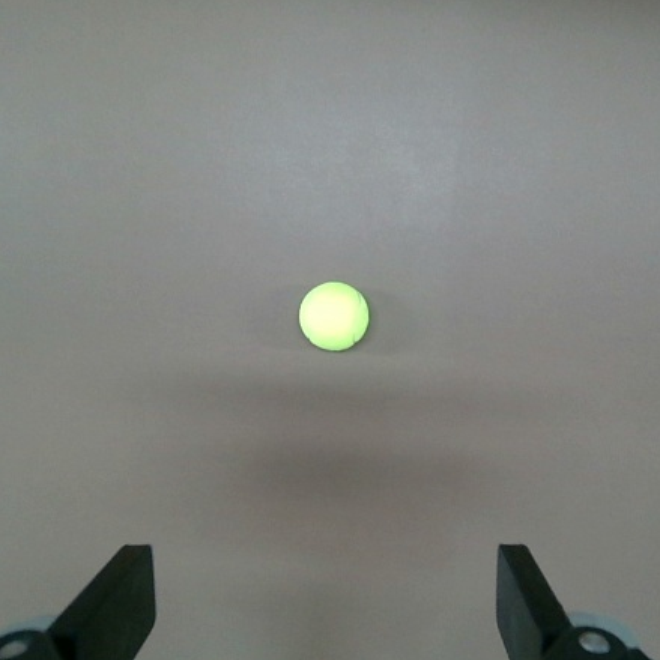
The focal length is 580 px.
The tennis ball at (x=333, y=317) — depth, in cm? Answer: 54.2
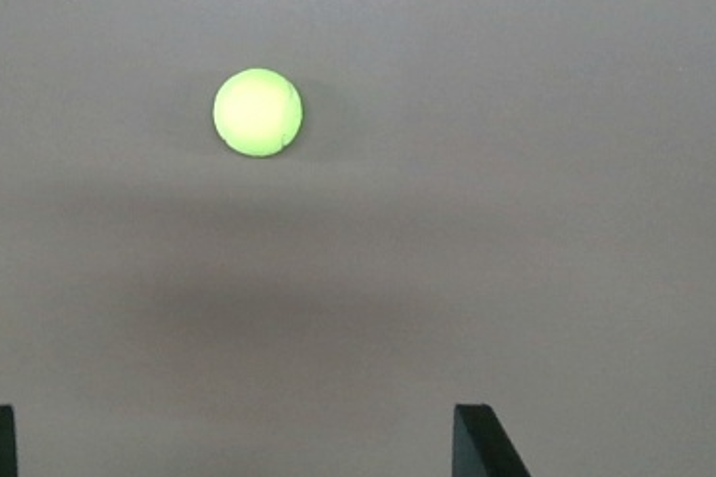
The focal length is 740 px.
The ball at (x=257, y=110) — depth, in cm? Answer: 54.1
